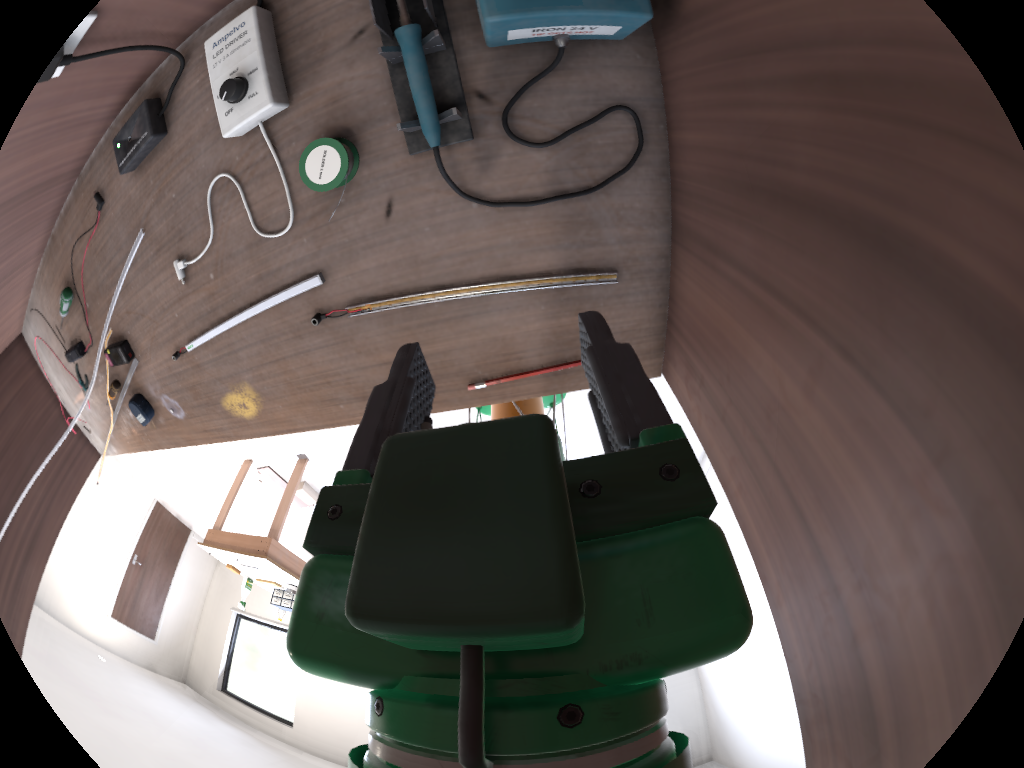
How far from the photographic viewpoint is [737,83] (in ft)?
0.404

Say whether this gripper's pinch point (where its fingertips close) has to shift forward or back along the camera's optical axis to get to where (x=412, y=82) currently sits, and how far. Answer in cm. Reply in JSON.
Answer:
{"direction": "forward", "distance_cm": 2.2}

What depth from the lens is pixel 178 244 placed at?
26.0 cm

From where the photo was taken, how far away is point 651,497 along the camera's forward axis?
0.062 metres

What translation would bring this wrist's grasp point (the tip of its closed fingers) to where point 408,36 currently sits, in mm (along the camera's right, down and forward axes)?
(-73, -247, -7)

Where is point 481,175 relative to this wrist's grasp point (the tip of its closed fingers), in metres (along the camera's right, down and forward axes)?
(-0.024, -0.177, 0.114)

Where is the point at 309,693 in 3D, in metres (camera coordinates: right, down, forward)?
(-2.271, 3.471, 2.164)

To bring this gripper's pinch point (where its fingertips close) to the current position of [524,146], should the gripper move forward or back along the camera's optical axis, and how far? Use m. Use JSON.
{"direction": "forward", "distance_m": 0.097}

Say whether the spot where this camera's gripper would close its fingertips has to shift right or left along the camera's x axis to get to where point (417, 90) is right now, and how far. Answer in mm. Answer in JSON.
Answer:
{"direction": "left", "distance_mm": 68}

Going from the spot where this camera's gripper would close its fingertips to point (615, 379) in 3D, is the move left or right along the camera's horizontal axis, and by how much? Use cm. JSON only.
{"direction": "right", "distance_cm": 3.8}

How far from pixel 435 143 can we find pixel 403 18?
120mm

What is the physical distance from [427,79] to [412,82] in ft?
0.039

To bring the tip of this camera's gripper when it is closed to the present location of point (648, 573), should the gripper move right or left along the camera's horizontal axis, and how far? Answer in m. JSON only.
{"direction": "right", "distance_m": 0.028}

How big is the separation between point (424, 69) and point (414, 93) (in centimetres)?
2.2

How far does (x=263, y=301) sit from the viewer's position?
0.324 metres

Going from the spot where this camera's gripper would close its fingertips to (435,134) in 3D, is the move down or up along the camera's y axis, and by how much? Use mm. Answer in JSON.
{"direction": "up", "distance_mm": 182}

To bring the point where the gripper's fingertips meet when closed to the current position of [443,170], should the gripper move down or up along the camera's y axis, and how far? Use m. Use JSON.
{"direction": "up", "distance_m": 0.163}

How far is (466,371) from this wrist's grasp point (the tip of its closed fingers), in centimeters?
26.1

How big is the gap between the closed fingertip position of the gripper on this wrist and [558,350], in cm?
25.0

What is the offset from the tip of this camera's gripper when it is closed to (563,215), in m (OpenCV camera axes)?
(0.054, -0.148, 0.141)
